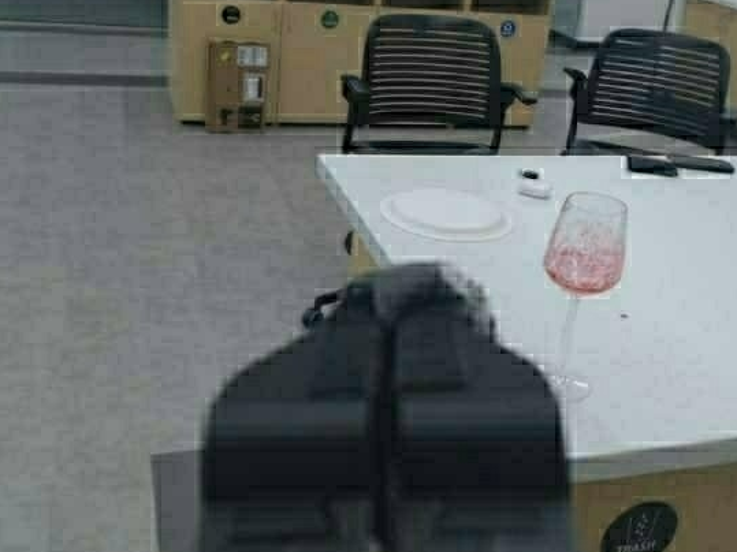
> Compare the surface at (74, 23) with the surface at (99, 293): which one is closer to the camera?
surface at (99, 293)
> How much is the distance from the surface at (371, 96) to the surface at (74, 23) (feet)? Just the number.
14.2
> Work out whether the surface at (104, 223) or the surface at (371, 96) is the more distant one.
surface at (104, 223)
